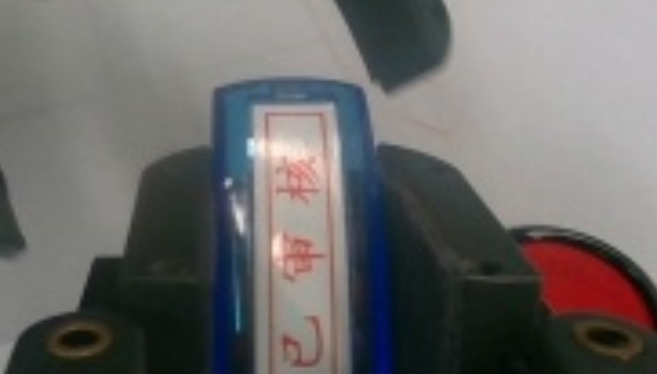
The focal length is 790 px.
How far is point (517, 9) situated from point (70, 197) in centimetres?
20.7

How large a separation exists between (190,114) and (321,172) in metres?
0.22

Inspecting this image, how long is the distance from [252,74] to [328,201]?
23.6cm

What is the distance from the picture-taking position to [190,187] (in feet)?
0.31

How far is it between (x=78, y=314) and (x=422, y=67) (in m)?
0.12

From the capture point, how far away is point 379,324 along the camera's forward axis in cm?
9.2

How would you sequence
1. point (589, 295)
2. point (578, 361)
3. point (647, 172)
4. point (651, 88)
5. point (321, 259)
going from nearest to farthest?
point (578, 361) < point (321, 259) < point (589, 295) < point (647, 172) < point (651, 88)

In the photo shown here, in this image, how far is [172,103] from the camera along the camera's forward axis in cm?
31.1

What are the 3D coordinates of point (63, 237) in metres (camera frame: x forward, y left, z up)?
(0.273, 0.095, -0.018)

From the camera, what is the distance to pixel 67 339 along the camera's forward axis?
2.76 inches

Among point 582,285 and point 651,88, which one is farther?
point 651,88

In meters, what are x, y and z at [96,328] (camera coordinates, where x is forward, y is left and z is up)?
(0.071, 0.021, -0.013)

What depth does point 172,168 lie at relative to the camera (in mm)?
104

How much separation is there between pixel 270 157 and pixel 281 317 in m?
0.02

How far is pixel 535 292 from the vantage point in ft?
0.26

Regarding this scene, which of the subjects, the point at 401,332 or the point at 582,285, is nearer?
the point at 401,332

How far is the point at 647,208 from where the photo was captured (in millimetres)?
297

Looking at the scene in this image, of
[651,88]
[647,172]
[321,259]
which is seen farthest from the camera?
[651,88]

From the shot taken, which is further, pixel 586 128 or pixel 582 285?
pixel 586 128

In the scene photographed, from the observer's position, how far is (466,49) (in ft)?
1.11

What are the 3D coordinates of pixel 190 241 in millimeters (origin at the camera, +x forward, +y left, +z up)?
(82, 15, -6)

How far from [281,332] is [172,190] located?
2.1 centimetres

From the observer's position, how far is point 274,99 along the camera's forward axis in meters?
0.10
